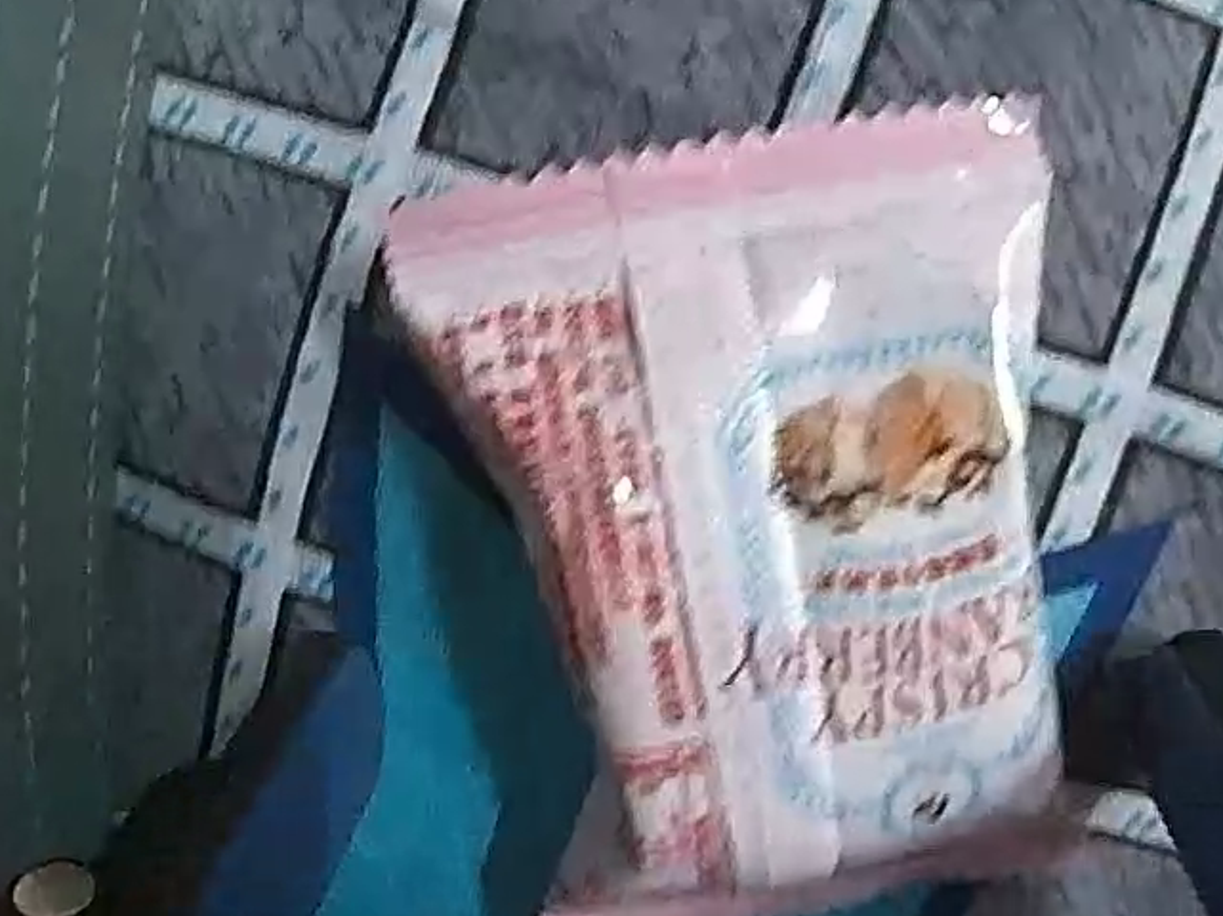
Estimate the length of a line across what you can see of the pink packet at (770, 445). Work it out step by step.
Actual size ≈ 6.8 cm
Edge pixels: (699, 143), (875, 886)
Size in the image = √((875 - 699)² + (886 - 143)²) = 764 px
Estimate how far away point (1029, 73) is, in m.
0.108
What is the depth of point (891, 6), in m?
0.108
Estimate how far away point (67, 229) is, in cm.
9.3
